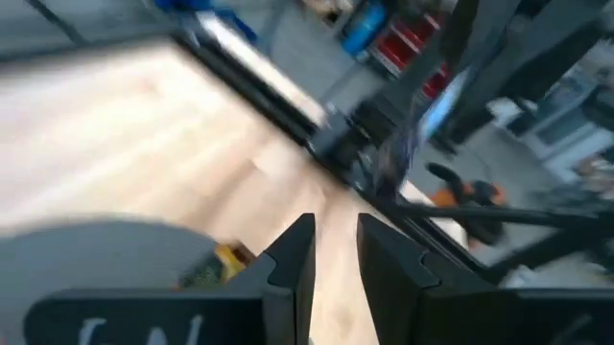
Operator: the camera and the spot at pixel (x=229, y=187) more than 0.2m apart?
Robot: Yep.
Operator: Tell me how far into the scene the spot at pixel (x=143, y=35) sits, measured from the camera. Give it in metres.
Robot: Approx. 0.487m.
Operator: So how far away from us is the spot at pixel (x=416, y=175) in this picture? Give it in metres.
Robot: Approx. 2.895m.
